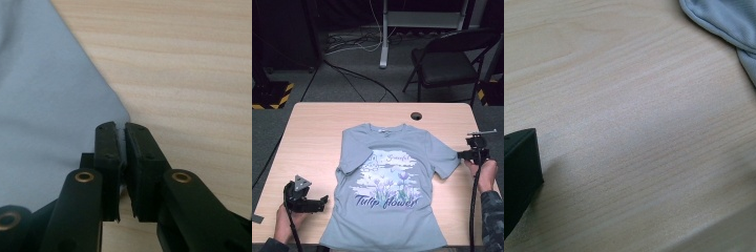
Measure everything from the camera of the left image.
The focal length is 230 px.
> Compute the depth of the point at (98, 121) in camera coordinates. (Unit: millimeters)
120 mm
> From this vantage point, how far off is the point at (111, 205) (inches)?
3 in
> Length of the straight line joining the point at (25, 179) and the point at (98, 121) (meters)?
0.05 m
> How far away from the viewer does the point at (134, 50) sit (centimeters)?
15 cm
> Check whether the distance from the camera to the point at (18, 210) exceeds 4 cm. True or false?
True
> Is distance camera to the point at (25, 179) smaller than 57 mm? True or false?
False
